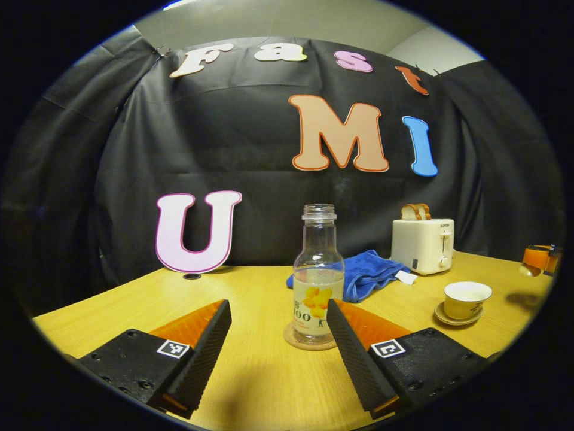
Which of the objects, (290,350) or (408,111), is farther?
(408,111)

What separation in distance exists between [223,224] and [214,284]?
262 millimetres

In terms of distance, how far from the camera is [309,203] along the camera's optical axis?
0.708 m

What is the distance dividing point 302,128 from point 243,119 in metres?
0.240

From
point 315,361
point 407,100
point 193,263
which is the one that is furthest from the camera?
point 407,100

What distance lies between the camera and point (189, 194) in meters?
0.691

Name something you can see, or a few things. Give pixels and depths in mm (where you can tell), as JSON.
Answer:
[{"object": "white teacup", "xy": [466, 298]}, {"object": "clear capless water bottle", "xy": [318, 281]}, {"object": "round coaster", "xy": [292, 341], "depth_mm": 201}]

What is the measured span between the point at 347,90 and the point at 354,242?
30.17 inches

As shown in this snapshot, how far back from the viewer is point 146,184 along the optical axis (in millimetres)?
645

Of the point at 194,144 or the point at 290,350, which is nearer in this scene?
the point at 290,350

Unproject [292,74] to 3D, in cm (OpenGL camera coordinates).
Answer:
(3.3, 72.3, -64.4)

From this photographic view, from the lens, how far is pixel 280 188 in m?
0.699

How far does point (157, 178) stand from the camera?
66.7cm

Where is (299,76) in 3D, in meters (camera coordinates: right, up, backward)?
(0.065, 0.710, -0.646)

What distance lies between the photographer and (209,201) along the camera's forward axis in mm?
685

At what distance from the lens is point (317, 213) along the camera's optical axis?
0.729 ft

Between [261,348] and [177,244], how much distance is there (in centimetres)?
56.8

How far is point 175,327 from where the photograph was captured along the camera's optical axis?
8.4cm
